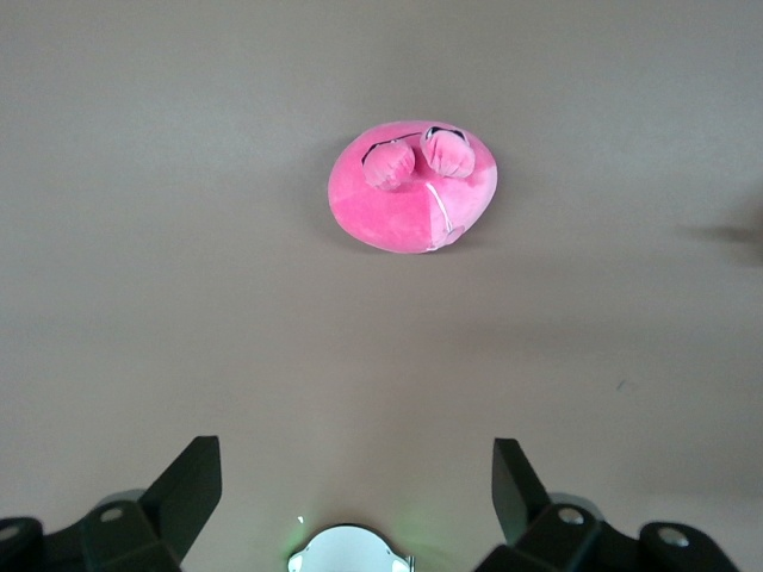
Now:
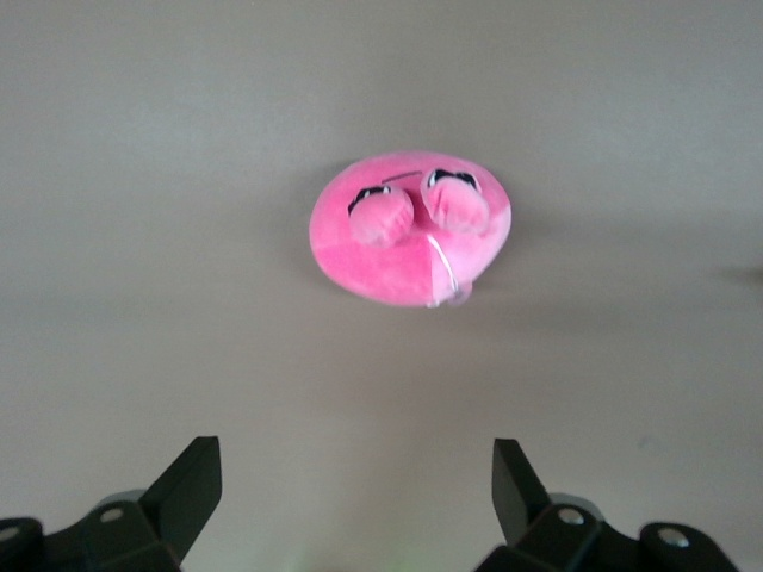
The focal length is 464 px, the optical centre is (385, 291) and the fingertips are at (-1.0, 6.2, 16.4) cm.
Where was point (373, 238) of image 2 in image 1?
[382, 180]
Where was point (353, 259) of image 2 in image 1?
[365, 208]
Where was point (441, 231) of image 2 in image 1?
[437, 177]
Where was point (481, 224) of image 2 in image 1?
[468, 167]
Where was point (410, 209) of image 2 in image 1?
[412, 156]
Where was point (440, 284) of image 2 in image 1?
[437, 227]
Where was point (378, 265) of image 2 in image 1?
[386, 212]
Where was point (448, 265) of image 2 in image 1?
[444, 208]
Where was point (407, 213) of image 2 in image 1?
[409, 159]
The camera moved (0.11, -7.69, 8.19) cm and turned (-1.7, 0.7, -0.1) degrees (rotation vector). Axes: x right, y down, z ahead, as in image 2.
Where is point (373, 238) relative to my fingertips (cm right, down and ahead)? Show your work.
Match in image 1: (382, 180)
Lens distortion: small
Without the rotation = (382, 180) rotated by (1.7, -0.7, 0.1) degrees = (376, 165)
Shift in y = 165 - 238 = -73 px
Pixels from centre = 165 - 291 = -126 px
Depth = (focal length * move down - pixels from centre * move ahead) / shift = (464 * (-7.69) - (-126) * 8.19) / (-73) = (-3568.16 - (-1031.94)) / (-73) = -2536.22 / (-73) = 34.7 cm
Right of the camera = (x - centre x) * depth / focal length = (373 - 385) * 34.7 / 464 = -0.9 cm
Down from the camera = (y - centre y) * depth / focal length = (238 - 291) * 34.7 / 464 = -4.0 cm
From the fingertips = (right, down, depth) - fingertips = (-0.9, -4.0, 34.7) - (-1.0, 6.2, 16.4) = (0.1, -10.2, 18.3) cm
Would the fingertips close on that exact spot? no
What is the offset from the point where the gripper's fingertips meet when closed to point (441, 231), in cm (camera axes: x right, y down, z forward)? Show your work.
Match in image 1: (437, 177)
Lens distortion: small
Without the rotation = (437, 177) rotated by (1.7, -0.7, 0.1) degrees = (432, 163)
Shift in y = 163 - 231 = -68 px
Pixels from centre = 163 - 291 = -128 px
Depth = (focal length * move down - pixels from centre * move ahead) / shift = (464 * (-7.69) - (-128) * 8.19) / (-68) = (-3568.16 - (-1048.32)) / (-68) = -2519.84 / (-68) = 37.1 cm
Right of the camera = (x - centre x) * depth / focal length = (441 - 385) * 37.1 / 464 = 4.5 cm
Down from the camera = (y - centre y) * depth / focal length = (231 - 291) * 37.1 / 464 = -4.8 cm
From the fingertips = (right, down, depth) - fingertips = (4.5, -4.8, 37.1) - (-1.0, 6.2, 16.4) = (5.5, -11.0, 20.7) cm
Would the fingertips close on that exact spot? no
